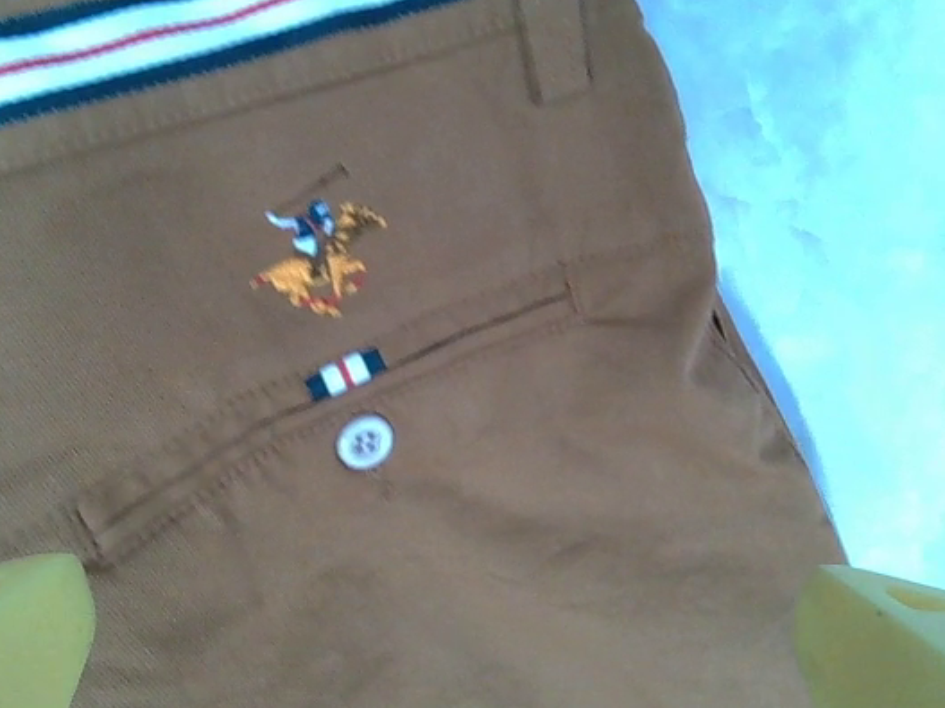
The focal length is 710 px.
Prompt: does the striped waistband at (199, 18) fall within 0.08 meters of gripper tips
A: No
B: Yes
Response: A: No

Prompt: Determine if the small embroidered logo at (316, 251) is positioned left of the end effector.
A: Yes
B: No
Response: A: Yes

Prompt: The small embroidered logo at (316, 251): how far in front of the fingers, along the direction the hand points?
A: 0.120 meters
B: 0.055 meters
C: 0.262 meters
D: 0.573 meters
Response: A: 0.120 meters

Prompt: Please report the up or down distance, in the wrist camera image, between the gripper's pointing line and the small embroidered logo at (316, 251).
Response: 0.006 meters up

